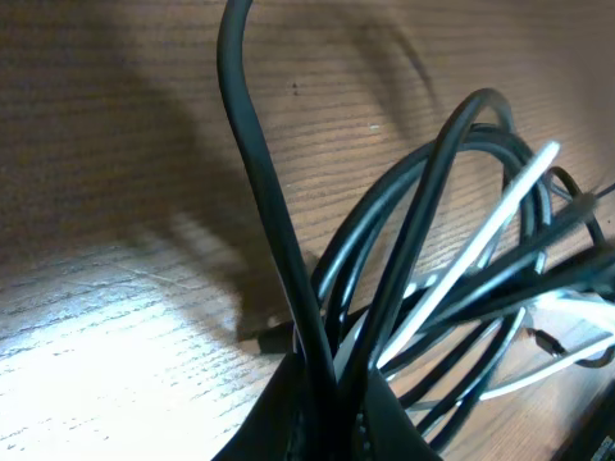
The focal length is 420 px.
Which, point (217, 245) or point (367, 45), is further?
point (367, 45)

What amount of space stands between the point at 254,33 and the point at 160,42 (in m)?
0.03

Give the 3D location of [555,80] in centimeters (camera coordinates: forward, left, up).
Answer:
(24.4, -15.2, 9.2)

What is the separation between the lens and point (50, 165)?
0.328 ft

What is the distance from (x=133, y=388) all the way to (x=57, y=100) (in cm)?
8.0

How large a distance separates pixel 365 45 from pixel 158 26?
75 millimetres

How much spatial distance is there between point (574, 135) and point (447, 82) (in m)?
0.15

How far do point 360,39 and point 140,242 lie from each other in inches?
4.03

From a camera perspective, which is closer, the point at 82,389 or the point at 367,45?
the point at 82,389

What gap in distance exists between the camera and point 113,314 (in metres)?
0.12

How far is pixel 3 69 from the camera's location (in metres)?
0.09

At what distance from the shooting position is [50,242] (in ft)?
0.34

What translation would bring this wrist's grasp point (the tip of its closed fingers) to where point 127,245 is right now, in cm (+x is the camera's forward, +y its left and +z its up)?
(1.9, 5.2, 3.0)

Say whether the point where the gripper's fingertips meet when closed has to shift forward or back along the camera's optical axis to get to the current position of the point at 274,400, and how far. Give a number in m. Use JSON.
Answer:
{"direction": "back", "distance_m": 0.024}

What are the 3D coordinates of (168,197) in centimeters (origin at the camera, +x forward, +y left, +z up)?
(11.8, 3.8, 0.9)

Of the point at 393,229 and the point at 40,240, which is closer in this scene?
the point at 40,240

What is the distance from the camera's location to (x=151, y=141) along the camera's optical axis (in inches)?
4.44

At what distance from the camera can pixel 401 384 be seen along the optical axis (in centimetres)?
19.7

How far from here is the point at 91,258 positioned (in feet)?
0.36

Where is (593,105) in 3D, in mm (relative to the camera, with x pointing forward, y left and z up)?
(289, -208, 91)

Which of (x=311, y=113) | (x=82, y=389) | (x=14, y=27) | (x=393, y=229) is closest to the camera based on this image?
(x=14, y=27)

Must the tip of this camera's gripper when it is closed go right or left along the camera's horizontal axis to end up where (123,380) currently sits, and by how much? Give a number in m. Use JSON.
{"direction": "left", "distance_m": 0.056}

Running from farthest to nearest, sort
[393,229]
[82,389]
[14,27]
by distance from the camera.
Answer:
[393,229]
[82,389]
[14,27]

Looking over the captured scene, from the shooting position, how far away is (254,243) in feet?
0.45

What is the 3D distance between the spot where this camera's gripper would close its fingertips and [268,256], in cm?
5.6

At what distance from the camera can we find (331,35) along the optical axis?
14.0cm

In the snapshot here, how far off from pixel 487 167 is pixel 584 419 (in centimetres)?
36.9
